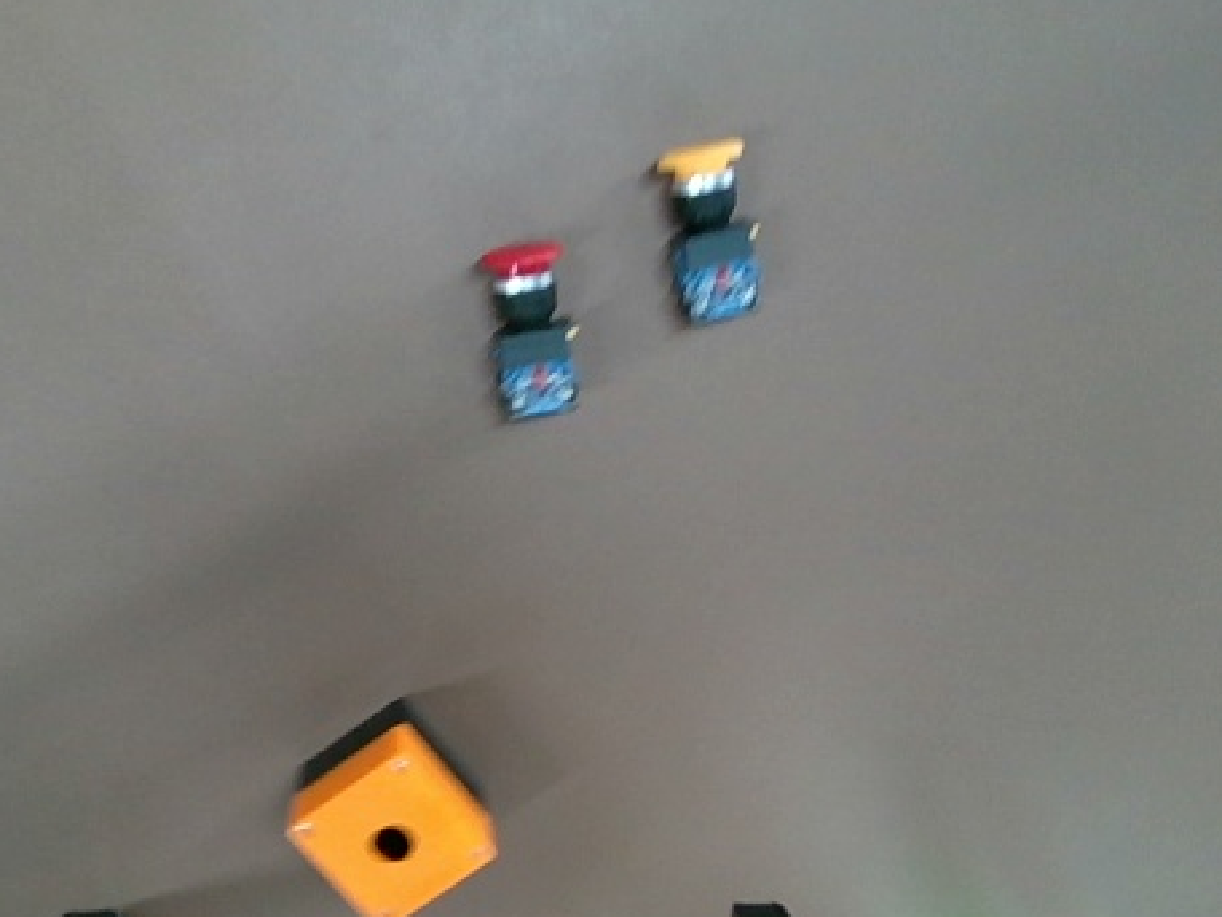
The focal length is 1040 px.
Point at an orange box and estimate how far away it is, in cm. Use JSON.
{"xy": [389, 824], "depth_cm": 51.4}
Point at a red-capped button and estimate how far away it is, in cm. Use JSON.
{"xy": [515, 261], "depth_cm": 47.0}
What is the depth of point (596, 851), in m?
0.604
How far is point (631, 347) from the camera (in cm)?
51.4
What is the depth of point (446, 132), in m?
0.475
